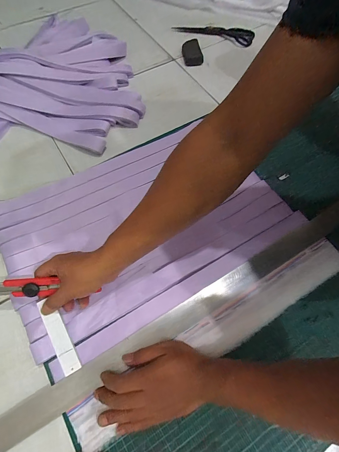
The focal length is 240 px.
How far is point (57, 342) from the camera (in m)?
0.36
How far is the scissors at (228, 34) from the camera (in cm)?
73.1
